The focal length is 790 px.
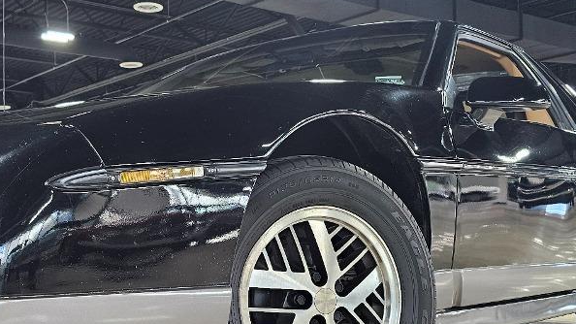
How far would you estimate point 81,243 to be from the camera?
59.2 inches

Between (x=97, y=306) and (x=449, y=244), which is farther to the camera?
(x=449, y=244)

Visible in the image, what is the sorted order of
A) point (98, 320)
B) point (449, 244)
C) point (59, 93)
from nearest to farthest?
point (98, 320) → point (449, 244) → point (59, 93)

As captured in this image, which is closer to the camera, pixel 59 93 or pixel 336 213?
pixel 336 213

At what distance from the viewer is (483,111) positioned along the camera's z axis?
2650mm

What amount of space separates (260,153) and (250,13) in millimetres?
13805

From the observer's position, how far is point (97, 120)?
1660mm

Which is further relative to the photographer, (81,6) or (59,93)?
(59,93)

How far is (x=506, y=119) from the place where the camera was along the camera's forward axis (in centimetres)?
277

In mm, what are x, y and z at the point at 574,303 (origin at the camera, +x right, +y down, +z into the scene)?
(1070, 541, 3161)

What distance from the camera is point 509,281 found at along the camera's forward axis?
2.62 metres

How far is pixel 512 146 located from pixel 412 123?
0.57 m

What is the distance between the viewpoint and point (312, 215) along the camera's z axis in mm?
1922

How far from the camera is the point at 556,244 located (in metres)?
2.95

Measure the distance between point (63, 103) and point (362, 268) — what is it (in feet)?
3.15

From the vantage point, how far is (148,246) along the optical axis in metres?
1.58

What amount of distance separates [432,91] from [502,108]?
261 mm

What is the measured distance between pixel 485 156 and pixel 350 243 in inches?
27.7

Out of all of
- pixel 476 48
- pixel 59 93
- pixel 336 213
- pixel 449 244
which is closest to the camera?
pixel 336 213

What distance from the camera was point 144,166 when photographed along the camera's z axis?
1.61 m

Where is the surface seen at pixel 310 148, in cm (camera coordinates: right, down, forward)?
(6, -3, 210)

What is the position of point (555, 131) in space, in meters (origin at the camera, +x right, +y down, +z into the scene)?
(0.96, -0.10, 3.09)

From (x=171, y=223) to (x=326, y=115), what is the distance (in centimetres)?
55
